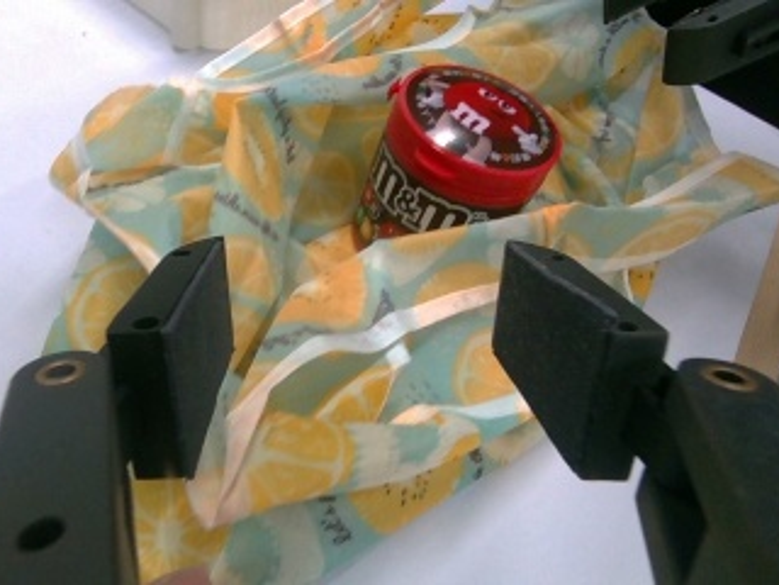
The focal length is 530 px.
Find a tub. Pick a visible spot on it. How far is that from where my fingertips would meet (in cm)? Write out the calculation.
Where the fingertips would meet: pixel (373, 327), depth: about 11.4 cm
Tub: pixel (451, 152), depth: about 18.0 cm
Ahead = object depth - fingertip depth = 18.0 - 11.4 = 6.6 cm
Right of the fingertips: about 3.2 cm
Down from the fingertips: about -5.5 cm
Distance = sqrt(ahead^2 + right^2 + down^2) = sqrt(6.6^2 + 3.2^2 + (-5.5)^2) = 9.2 cm
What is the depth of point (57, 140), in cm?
24.6
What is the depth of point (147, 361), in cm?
7.5
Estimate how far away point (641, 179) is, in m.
0.264
